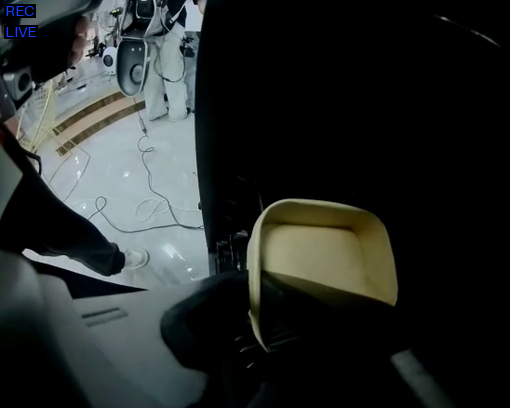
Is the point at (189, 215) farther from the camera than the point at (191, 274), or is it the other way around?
The point at (189, 215).
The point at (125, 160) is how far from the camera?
80.0 cm.
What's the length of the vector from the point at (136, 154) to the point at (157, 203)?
50.8 cm.
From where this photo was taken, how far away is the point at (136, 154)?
84.5 cm.
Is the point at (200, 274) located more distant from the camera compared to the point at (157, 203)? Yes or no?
No.
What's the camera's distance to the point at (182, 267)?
62.7 cm.
